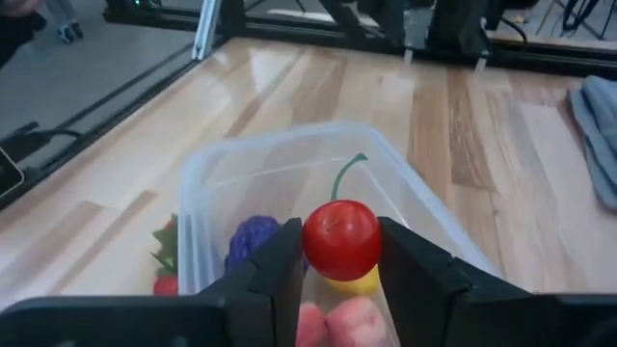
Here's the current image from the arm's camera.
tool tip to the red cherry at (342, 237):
16mm
